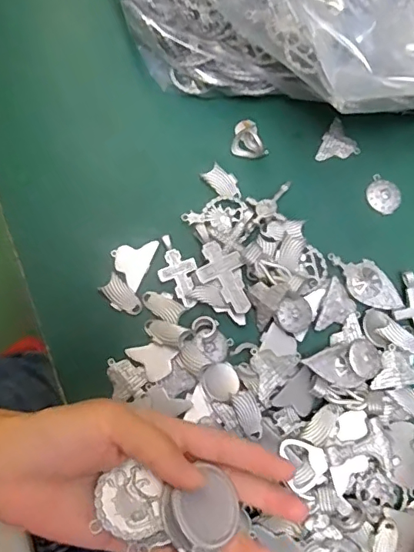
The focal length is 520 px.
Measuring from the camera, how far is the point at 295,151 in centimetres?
36.7

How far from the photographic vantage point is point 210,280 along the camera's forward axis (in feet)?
1.099

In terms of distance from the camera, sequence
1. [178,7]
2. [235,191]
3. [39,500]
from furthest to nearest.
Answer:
[235,191] → [178,7] → [39,500]

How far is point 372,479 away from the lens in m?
0.325

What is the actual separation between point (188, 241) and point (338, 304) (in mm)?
106

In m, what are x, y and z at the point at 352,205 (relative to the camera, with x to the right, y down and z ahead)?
(0.101, -0.049, 0.364)

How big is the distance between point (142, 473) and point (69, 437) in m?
0.044

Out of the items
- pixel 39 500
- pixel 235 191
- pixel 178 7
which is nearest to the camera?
pixel 39 500

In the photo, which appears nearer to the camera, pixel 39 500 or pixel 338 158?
pixel 39 500

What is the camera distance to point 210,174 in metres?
0.353

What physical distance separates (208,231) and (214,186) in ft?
0.109

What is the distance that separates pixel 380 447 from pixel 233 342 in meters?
0.106

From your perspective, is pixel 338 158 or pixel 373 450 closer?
pixel 373 450

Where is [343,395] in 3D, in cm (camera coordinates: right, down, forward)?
(8.5, 7.4, 33.1)

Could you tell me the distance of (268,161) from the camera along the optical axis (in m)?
0.363

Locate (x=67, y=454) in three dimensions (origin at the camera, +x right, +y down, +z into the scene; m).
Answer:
(-0.067, 0.085, 0.248)

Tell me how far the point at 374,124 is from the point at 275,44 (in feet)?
0.338

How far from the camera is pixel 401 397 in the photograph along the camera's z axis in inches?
13.34

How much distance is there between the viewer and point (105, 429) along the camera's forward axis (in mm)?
253

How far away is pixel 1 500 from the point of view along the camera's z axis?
255 mm

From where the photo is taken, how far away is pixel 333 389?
0.331 metres

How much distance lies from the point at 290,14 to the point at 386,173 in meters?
0.129

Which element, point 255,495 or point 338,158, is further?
point 338,158
